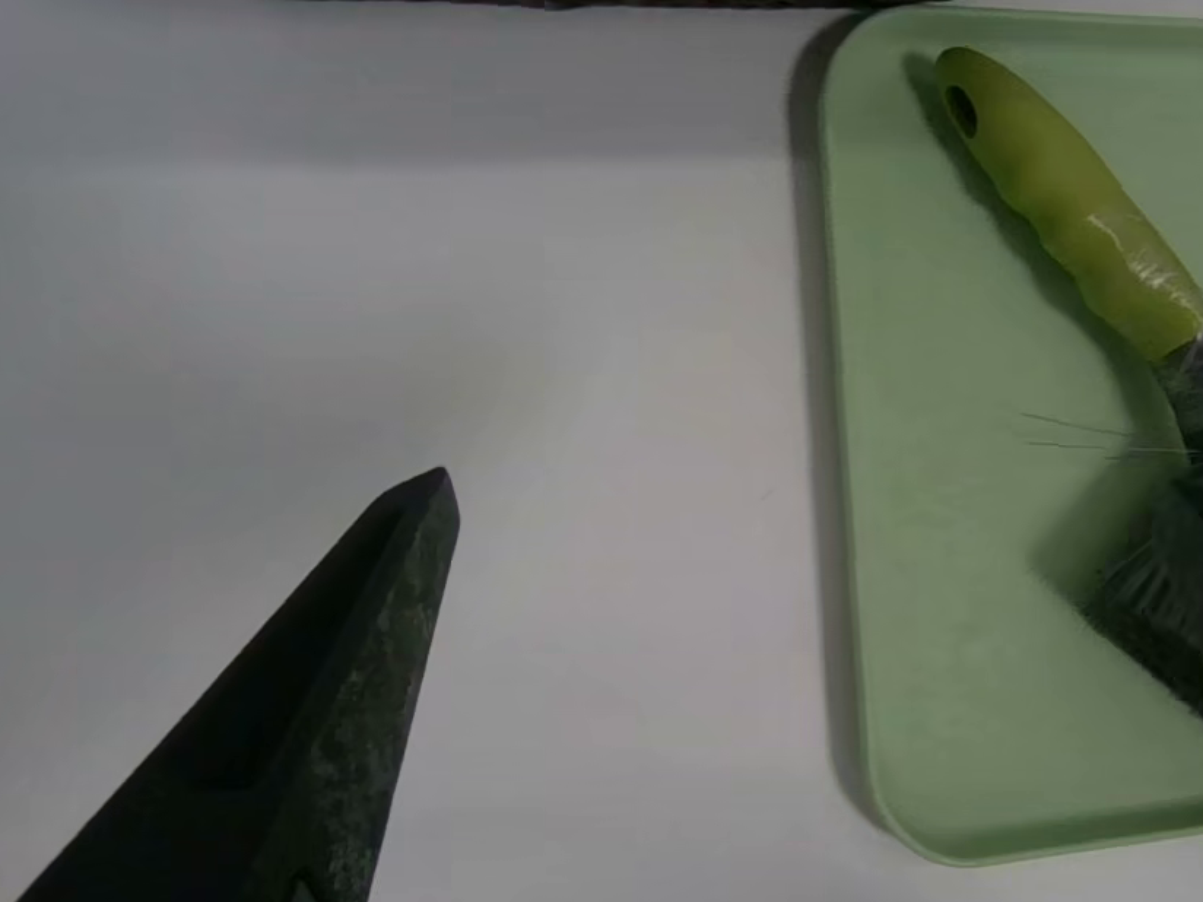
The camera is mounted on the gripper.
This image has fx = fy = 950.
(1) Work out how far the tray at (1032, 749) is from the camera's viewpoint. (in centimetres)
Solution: 30.6 cm
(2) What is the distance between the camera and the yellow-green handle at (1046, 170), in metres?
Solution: 0.284 m
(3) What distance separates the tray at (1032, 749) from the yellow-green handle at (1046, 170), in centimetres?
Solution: 18.2 cm
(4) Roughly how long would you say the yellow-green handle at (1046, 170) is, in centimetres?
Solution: 11.6 cm
